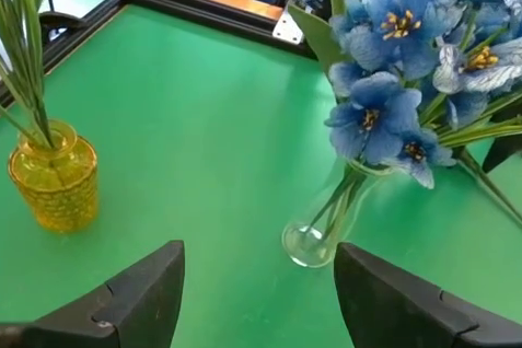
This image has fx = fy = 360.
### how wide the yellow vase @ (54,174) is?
It's about 0.071 m across.

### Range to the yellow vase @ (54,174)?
It's 0.296 m away.

